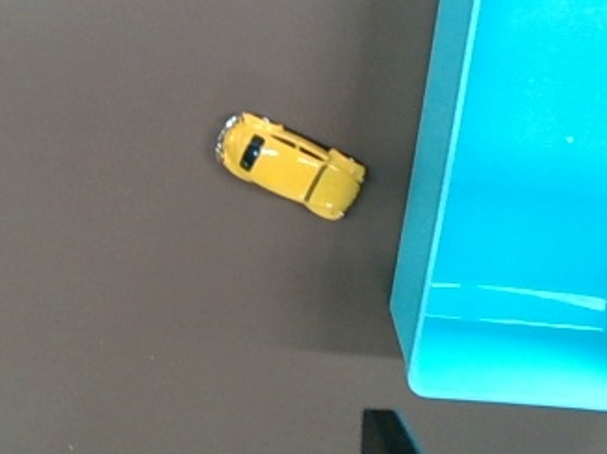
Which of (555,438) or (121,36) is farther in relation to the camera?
(555,438)

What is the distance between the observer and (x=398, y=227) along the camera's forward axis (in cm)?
56.2

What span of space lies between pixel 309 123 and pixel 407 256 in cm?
11.8

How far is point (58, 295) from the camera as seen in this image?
0.551m

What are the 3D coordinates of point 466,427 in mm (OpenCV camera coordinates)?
(130, 162, 624)

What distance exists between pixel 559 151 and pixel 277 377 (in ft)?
0.908

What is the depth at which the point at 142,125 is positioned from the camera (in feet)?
1.688

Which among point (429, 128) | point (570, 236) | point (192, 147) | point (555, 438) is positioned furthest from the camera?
point (555, 438)

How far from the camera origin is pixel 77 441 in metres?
0.595

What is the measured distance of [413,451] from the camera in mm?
136

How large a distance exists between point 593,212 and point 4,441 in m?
0.503

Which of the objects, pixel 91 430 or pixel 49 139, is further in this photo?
pixel 91 430

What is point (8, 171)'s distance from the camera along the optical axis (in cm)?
51.4

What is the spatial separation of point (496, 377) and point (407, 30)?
0.247 m

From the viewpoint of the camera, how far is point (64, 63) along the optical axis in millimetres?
493

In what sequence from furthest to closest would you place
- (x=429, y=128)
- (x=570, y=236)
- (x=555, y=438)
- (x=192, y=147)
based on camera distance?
(x=555, y=438) > (x=570, y=236) > (x=192, y=147) > (x=429, y=128)

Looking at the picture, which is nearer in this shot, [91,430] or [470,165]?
[470,165]

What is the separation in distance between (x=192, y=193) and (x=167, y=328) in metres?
0.114

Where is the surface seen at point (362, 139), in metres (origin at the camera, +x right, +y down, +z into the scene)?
(0.042, -0.065, 0.537)

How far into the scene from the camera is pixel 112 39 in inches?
19.37

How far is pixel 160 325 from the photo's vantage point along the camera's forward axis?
0.568 metres

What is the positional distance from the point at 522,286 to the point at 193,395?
0.273m

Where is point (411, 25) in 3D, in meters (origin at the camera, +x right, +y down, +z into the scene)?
(0.075, -0.144, 0.513)
